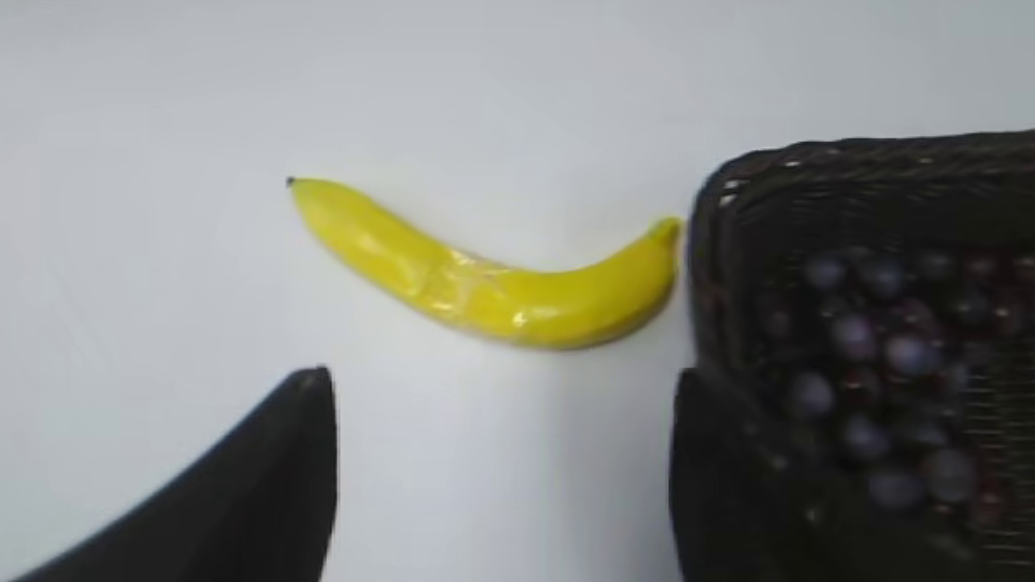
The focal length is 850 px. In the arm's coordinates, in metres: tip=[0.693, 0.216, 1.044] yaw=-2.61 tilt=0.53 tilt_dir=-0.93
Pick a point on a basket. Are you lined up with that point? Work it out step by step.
Basket: at (717, 202)
Spot straight below the gripper: (530, 372)
Gap right in the picture ≈ 0.074 m
Gap up in the picture ≈ 0.068 m
Picture right, in the arm's axes = (cos(yaw), sin(yaw)) = (cos(-2.61), sin(-2.61)) = (-0.862, -0.507)
Picture up, in the arm's axes = (-sin(yaw), cos(yaw)) = (0.507, -0.862)
Move = gap right · picture right + gap up · picture up = 0.074 · (-0.862, -0.507) + 0.068 · (0.507, -0.862) = (-0.029, -0.096) m
Target = tip + move = (0.693, 0.216) + (-0.029, -0.096) = (0.664, 0.120) m
Distance to move = √((-0.029)² + (-0.096)²) = 0.100 m
Lined up (within 0.02 m)? 0.100 ≥ 0.02, so no
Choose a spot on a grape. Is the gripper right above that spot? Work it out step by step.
Grape: at (888, 368)
Spot straight below the gripper: (530, 372)
Gap right in the picture ≈ 0.154 m
Gap up in the picture ≈ 0.006 m
Picture right, in the arm's axes = (cos(yaw), sin(yaw)) = (cos(-2.61), sin(-2.61)) = (-0.862, -0.507)
Picture up, in the arm's axes = (-sin(yaw), cos(yaw)) = (0.507, -0.862)
Move = gap right · picture right + gap up · picture up = 0.154 · (-0.862, -0.507) + 0.006 · (0.507, -0.862) = (-0.130, -0.083) m
Target = tip + move = (0.693, 0.216) + (-0.130, -0.083) = (0.563, 0.133) m
Distance to move = √((-0.130)² + (-0.083)²) = 0.154 m
Lined up (within 0.02 m)? 0.154 ≥ 0.02, so no
